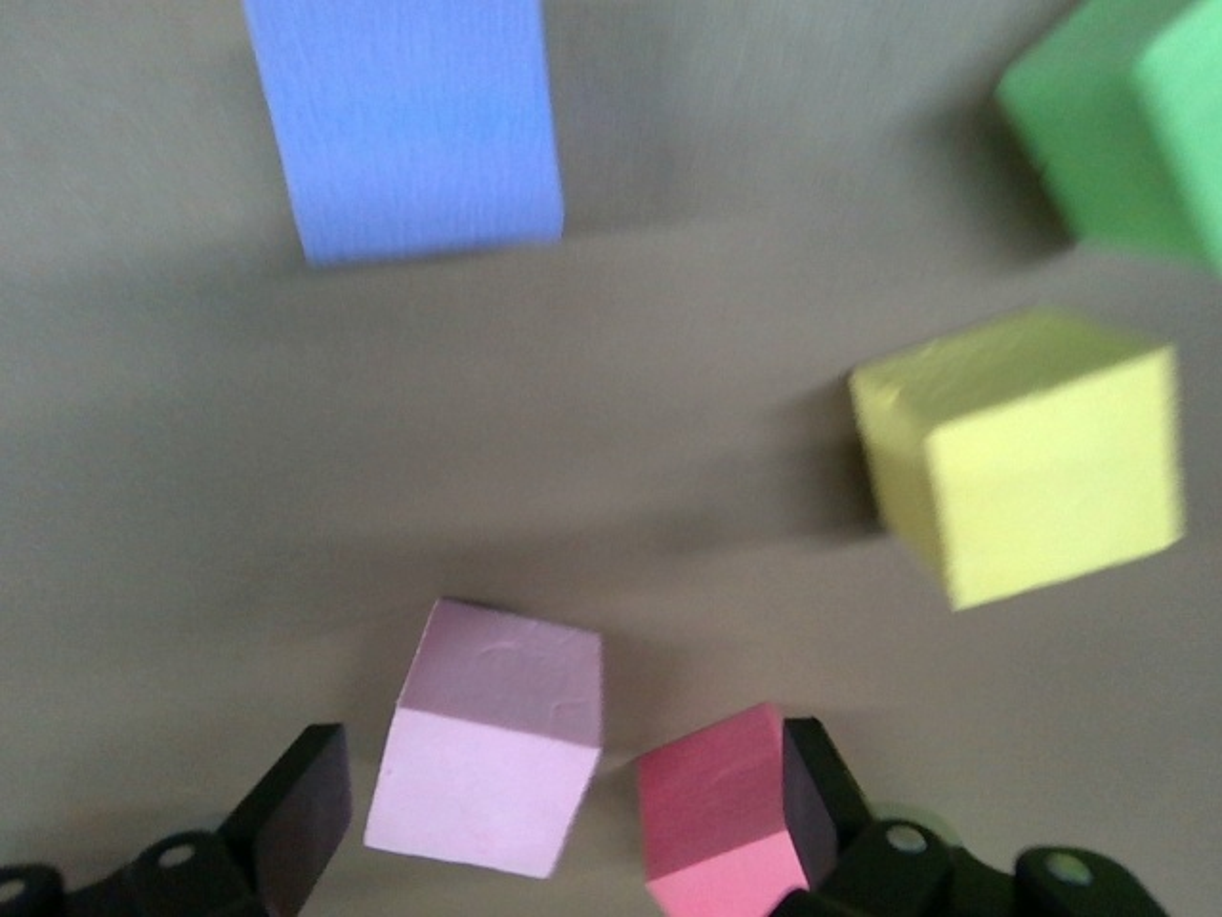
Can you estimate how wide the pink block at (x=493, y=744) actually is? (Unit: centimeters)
6.0 centimeters

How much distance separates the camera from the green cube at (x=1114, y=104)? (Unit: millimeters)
170 millimeters

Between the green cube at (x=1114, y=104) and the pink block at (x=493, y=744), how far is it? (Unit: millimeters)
230 millimeters

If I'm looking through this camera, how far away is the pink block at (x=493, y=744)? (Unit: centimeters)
21.7 centimeters

